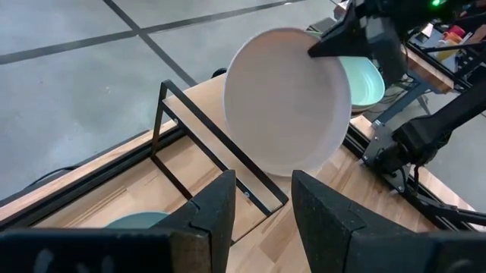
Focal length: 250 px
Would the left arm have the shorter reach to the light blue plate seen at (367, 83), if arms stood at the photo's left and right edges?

no

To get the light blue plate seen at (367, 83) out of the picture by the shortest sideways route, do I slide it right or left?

right

